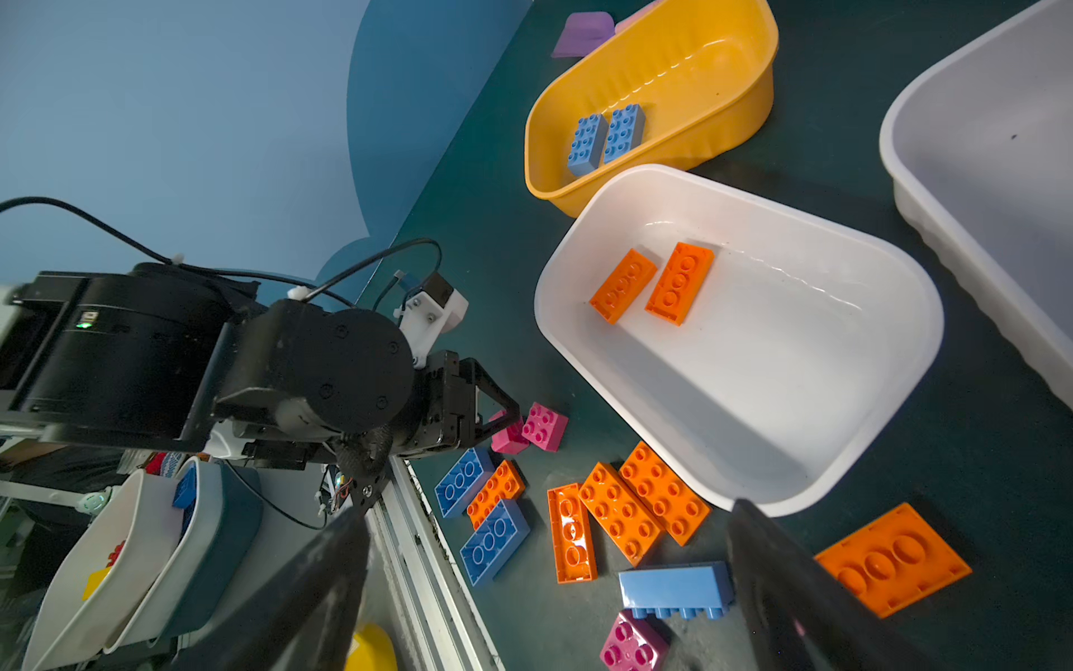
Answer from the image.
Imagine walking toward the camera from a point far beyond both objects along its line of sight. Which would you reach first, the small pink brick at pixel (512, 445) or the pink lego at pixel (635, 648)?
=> the small pink brick
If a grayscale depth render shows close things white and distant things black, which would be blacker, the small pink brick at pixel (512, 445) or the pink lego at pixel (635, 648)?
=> the small pink brick
